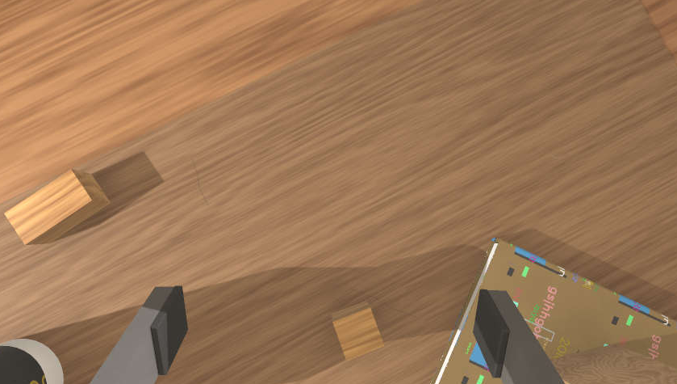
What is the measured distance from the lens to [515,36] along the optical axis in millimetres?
273

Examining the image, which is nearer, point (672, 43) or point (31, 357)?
point (31, 357)

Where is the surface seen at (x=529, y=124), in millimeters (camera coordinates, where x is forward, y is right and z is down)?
(269, 119, -42)

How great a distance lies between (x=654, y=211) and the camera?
0.268 metres

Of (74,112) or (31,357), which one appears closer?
(31,357)

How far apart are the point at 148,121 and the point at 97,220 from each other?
65 mm

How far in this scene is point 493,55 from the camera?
27.2 cm

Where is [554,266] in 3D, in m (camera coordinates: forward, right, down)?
(0.250, 0.125, 0.043)

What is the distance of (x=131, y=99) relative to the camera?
0.858 feet

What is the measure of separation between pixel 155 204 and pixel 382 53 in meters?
0.165

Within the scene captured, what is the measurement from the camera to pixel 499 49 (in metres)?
0.272

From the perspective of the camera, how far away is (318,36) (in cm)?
26.9

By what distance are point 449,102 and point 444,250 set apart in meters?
0.091

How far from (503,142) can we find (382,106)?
0.078 meters

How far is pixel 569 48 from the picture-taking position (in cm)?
27.4

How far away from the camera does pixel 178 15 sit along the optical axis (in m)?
0.267
